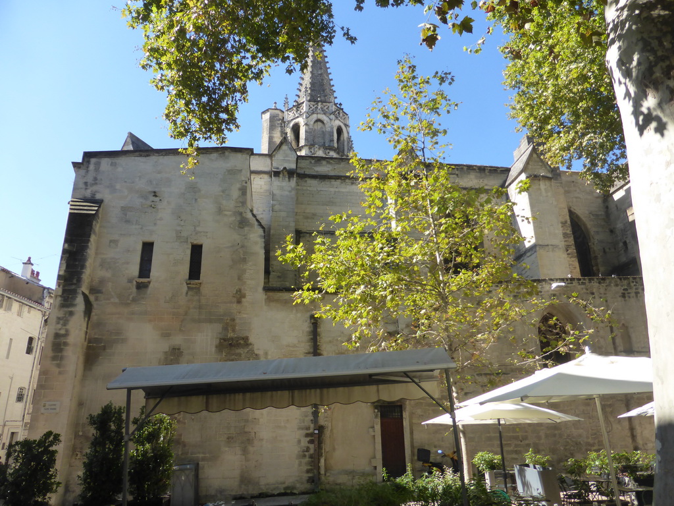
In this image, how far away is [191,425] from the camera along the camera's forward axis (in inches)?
464

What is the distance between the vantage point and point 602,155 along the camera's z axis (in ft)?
42.5

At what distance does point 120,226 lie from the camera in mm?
13383

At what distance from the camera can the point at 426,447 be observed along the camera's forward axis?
1246 centimetres

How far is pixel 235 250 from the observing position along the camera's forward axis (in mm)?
13570

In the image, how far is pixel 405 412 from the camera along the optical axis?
12.7 m

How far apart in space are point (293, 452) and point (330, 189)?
10248 millimetres

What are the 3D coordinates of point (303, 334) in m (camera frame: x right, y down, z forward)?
(-0.87, 2.14, 12.90)

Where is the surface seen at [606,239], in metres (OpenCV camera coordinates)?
(11.70, -0.59, 21.28)

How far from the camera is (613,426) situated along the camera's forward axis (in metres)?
12.8

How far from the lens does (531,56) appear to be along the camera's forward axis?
11719 millimetres

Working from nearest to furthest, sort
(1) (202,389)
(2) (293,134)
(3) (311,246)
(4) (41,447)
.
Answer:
1. (1) (202,389)
2. (4) (41,447)
3. (3) (311,246)
4. (2) (293,134)

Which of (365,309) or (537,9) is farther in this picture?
(365,309)

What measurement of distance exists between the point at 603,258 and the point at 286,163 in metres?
14.1

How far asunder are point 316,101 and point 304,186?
655 inches

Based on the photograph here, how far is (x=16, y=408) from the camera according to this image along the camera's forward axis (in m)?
24.0

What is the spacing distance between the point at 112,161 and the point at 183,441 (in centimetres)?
793

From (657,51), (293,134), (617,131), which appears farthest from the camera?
(293,134)

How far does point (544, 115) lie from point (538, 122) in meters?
0.41

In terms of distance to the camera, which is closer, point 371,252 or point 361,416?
point 371,252

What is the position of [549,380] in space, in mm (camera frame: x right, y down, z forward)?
(2795, 1672, 6434)

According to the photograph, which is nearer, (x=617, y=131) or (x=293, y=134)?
(x=617, y=131)

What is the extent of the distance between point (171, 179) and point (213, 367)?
9.20m
